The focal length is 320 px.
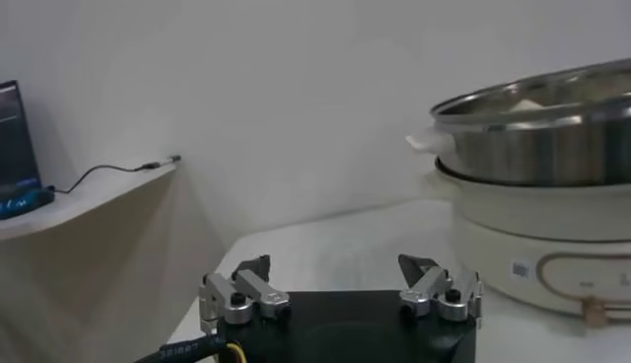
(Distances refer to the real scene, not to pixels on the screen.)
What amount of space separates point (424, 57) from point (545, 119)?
422 millimetres

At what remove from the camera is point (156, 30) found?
2.216ft

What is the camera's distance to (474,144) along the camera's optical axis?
1.101ft

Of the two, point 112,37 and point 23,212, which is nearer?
point 23,212

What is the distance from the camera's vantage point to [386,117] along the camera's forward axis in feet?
2.256

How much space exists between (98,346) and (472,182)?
107.9 centimetres

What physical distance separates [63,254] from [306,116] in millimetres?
737

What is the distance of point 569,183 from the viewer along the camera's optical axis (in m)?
0.282

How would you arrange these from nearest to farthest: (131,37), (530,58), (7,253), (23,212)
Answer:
1. (23,212)
2. (530,58)
3. (131,37)
4. (7,253)

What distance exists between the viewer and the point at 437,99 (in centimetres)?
66.9

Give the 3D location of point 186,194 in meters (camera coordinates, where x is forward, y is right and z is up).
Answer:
(0.770, -0.314, -0.025)

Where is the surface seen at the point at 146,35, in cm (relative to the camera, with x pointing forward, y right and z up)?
(68.0, -36.5, 31.6)

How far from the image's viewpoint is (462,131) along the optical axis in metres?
0.343

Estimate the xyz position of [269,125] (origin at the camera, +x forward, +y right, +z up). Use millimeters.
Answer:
(711, -107, 128)

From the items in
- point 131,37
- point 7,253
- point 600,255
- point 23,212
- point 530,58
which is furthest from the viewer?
point 7,253

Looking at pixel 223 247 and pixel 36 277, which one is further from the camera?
pixel 36 277

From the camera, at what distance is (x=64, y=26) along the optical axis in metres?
0.688

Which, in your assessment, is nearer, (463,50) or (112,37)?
(463,50)

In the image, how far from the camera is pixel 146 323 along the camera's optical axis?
2.884ft

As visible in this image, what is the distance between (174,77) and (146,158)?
0.657 ft

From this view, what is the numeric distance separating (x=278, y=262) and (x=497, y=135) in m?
0.421

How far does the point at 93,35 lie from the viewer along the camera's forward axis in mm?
688

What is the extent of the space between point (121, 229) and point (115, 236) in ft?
0.090
